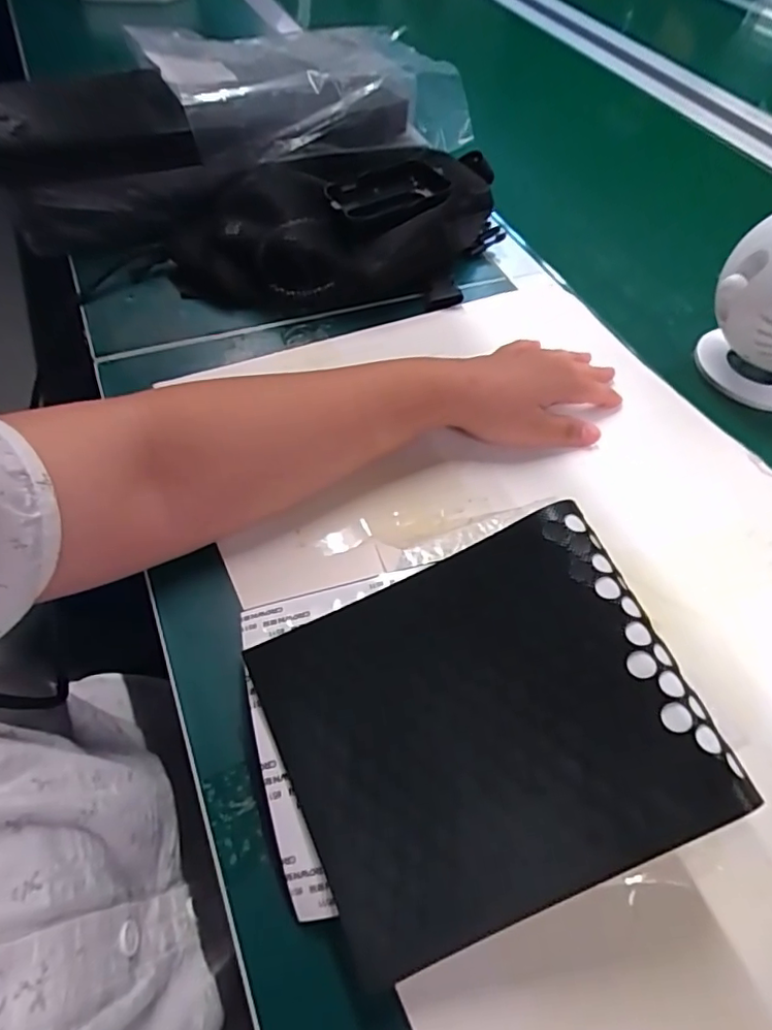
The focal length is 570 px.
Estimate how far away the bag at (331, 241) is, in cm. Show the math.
Opposite edges: (168, 250), (490, 215)
Actual size ≈ 27.7 cm
Size in pixels = √((490 − 168)² + (250 − 215)²) = 324 px
Depth = focal length × actual size ÷ size in pixels = 570 × 27.7 ÷ 324 = 48.7 cm
